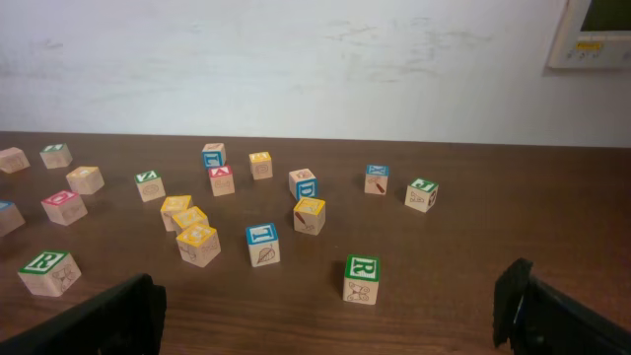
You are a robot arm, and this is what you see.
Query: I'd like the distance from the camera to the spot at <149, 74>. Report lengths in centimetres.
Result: Approximately 60.8 cm.
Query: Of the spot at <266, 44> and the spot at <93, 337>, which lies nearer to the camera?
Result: The spot at <93, 337>.
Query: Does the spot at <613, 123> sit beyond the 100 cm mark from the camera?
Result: No.
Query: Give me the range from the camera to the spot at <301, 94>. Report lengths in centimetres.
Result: Approximately 60.4 cm.
